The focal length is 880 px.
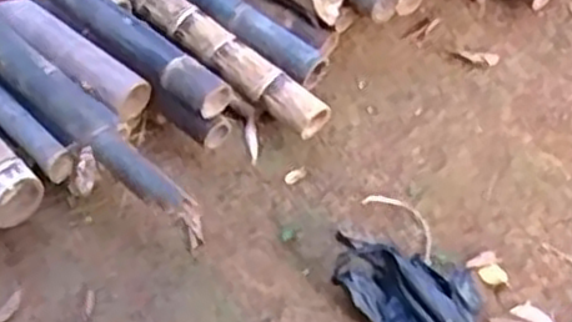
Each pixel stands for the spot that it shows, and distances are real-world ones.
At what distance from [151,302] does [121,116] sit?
1.128 feet

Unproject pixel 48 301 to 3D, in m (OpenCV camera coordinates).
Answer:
(-0.372, 0.222, 1.352)

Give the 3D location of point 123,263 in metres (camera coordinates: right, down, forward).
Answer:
(-0.264, 0.168, 1.410)

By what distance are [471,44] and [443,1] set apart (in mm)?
110

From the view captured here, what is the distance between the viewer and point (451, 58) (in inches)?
72.99

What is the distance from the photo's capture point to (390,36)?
1843 mm

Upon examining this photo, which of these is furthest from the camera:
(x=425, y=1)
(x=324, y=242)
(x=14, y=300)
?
(x=425, y=1)

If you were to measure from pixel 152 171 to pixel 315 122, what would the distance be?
1.126 feet

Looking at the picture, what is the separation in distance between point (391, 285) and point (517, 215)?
1.043ft

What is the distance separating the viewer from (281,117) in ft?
5.150

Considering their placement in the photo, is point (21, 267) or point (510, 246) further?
point (510, 246)

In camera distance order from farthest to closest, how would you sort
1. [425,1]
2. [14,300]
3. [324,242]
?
[425,1] → [324,242] → [14,300]

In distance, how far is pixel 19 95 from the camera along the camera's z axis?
1417 millimetres

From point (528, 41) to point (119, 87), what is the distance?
2.881 feet

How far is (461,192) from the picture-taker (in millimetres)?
1618

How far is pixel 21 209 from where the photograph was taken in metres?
1.377

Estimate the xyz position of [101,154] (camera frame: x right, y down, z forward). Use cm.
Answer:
(-29.0, -1.0, 136.2)

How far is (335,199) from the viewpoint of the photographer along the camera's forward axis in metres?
1.578

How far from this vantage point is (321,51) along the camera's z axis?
66.28 inches

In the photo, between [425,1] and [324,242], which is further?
[425,1]

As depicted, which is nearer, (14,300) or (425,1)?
(14,300)

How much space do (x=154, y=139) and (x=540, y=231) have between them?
691 mm

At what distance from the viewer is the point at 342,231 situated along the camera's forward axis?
153.5 centimetres
